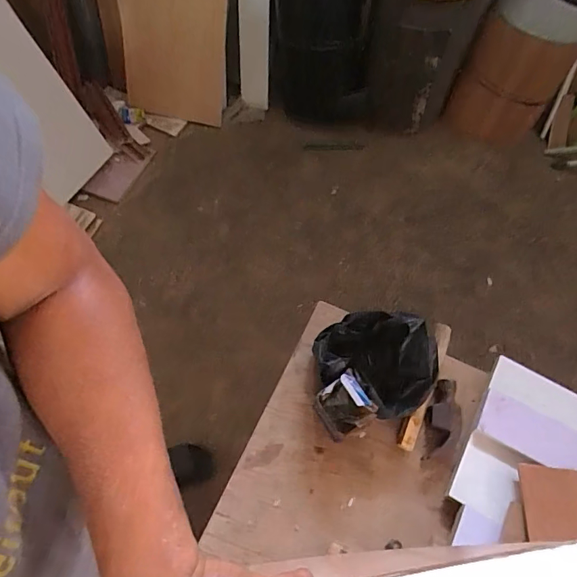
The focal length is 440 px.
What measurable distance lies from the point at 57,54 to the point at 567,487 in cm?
212.9

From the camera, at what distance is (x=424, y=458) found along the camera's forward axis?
0.655 m

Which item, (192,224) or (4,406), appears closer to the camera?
(4,406)

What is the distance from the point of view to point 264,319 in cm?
162.2

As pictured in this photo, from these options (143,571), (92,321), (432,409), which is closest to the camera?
(143,571)

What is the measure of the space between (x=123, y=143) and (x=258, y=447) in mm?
1662

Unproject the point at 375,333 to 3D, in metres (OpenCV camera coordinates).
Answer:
(0.134, 0.070, 0.673)

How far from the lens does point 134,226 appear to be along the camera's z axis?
1.891 meters

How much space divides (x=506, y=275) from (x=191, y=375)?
1.289 meters

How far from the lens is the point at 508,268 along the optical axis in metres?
1.767

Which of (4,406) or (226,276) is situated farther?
(226,276)

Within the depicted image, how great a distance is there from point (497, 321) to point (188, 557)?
164.2 centimetres

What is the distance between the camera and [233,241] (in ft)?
5.992

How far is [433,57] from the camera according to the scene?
6.120 feet

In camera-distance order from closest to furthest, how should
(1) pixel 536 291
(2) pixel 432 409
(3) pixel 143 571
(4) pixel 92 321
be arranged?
1. (3) pixel 143 571
2. (4) pixel 92 321
3. (2) pixel 432 409
4. (1) pixel 536 291

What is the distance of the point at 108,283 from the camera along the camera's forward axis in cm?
35.4

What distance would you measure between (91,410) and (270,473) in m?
0.412

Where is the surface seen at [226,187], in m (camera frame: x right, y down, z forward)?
(-0.264, -0.439, 1.953)

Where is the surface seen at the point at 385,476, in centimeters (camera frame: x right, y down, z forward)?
(14.5, 28.0, 65.4)

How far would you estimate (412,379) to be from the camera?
2.080 ft

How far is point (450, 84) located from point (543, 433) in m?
1.831

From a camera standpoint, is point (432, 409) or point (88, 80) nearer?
point (432, 409)

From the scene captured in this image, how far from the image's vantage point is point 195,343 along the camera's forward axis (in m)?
1.615
